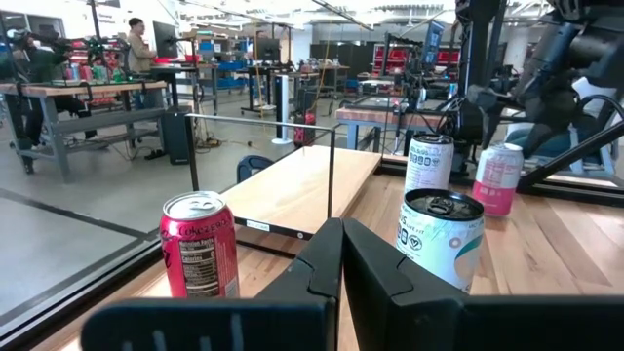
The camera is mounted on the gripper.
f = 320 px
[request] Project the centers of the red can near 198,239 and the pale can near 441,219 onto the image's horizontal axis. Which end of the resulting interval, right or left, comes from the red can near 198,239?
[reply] Left.
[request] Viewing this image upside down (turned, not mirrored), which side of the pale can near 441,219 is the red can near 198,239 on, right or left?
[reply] Right.
